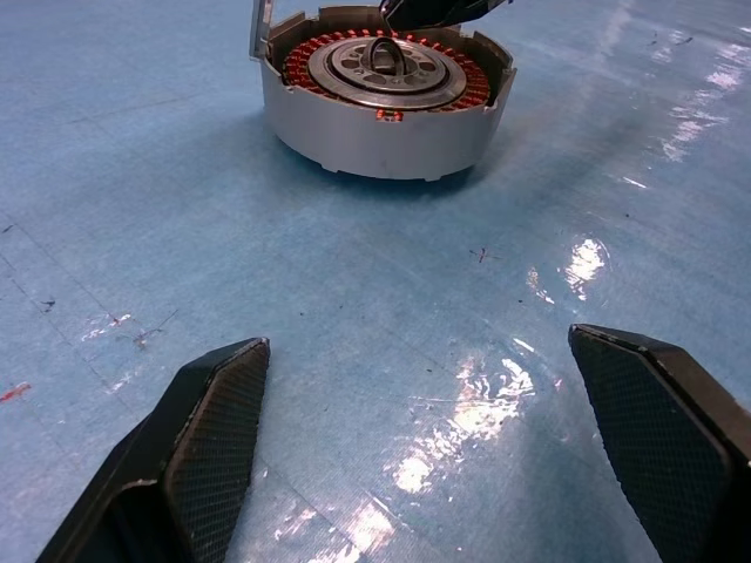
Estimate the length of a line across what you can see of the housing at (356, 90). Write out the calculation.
True size ≈ 8.2 cm
Edges: (263, 90), (509, 90)
Apparent size = 509 − 263 = 246 px
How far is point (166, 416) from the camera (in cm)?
6.9
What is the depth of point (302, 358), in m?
0.11
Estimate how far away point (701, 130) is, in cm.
22.9
